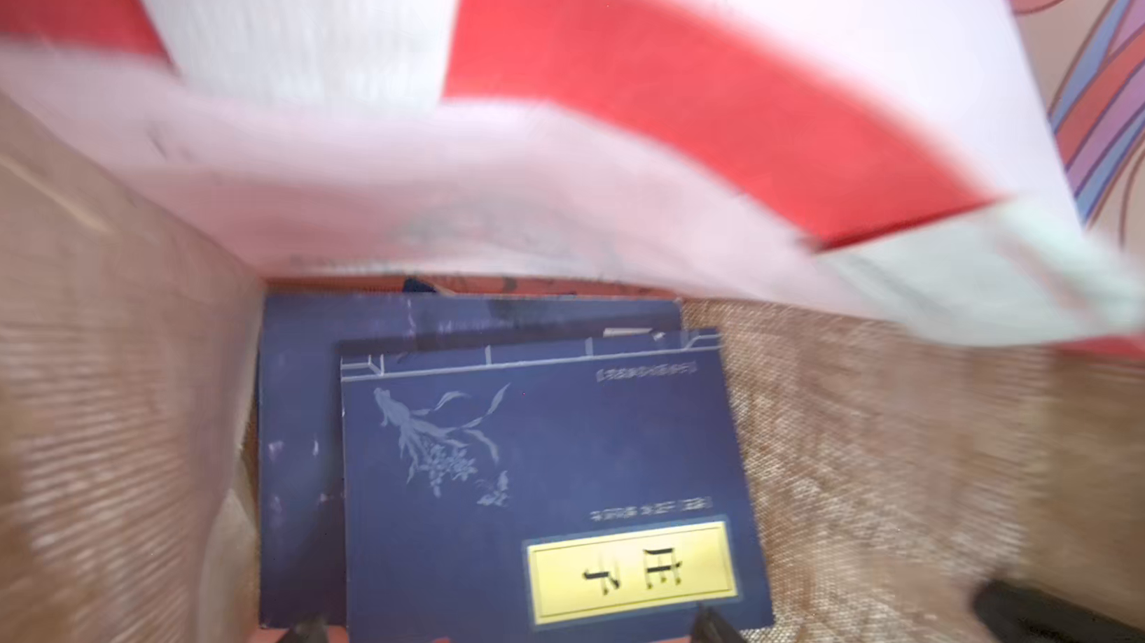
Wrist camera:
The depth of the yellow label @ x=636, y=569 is 8.3 in.
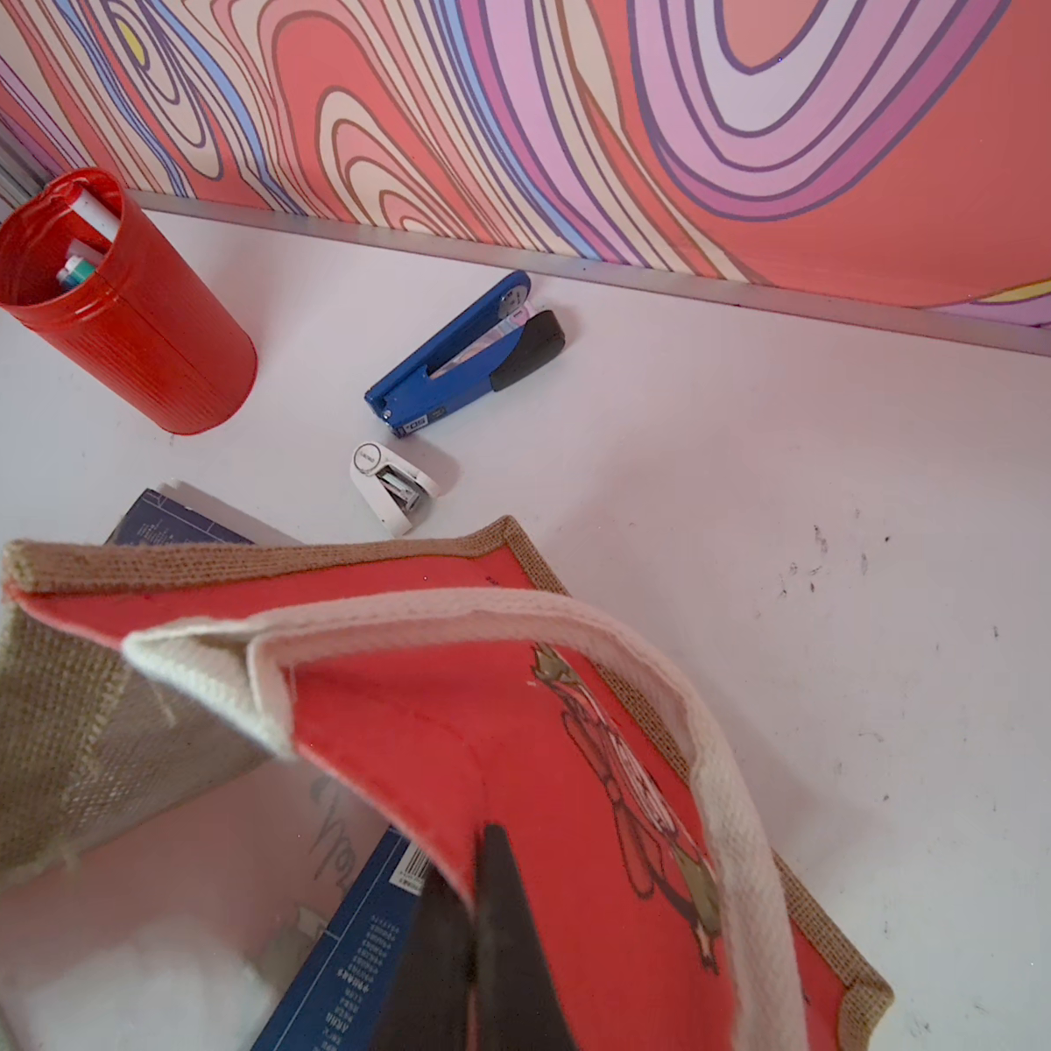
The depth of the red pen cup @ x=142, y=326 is 16.0 in.
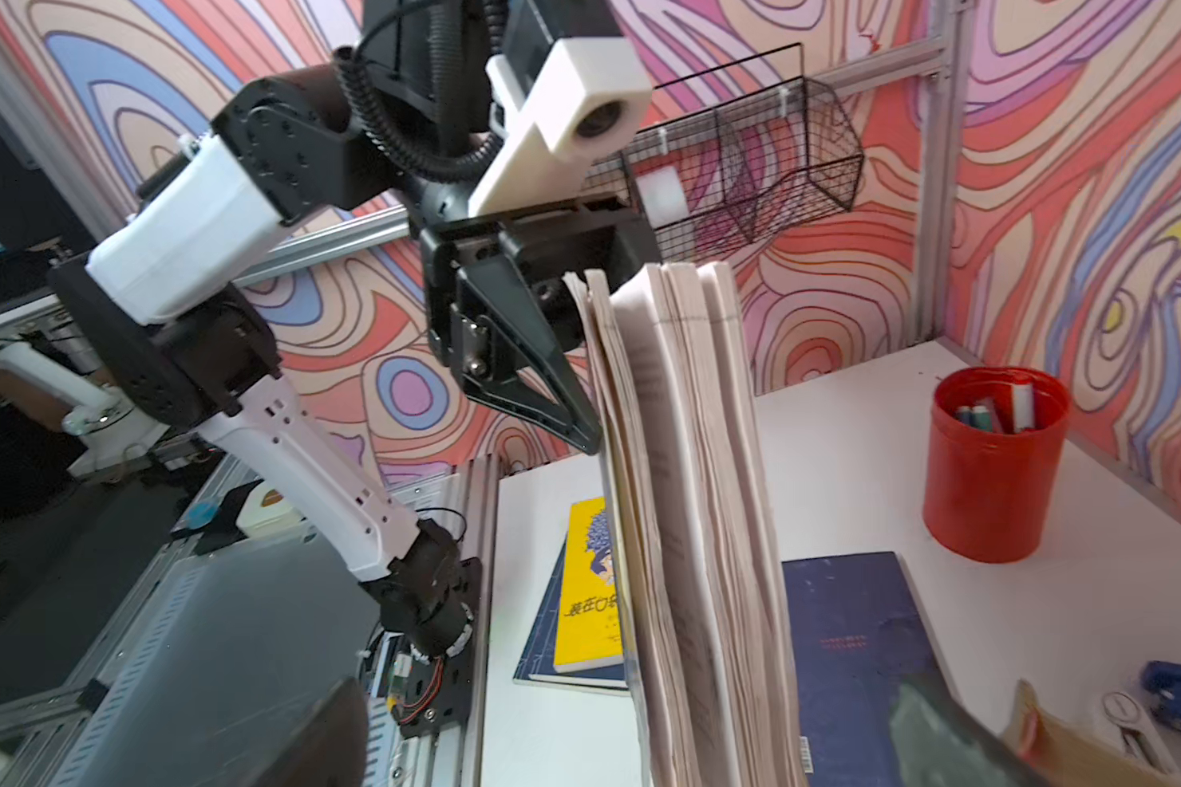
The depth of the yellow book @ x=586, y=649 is 21.0 in.
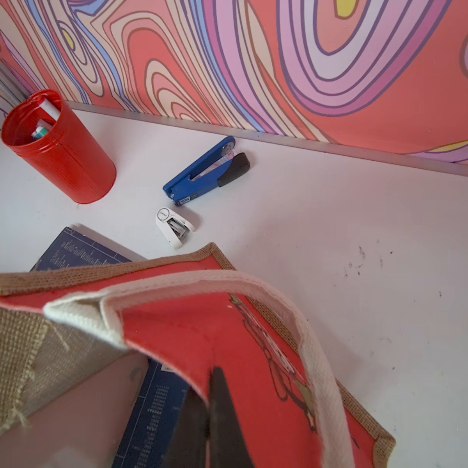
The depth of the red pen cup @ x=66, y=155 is 16.3 in.
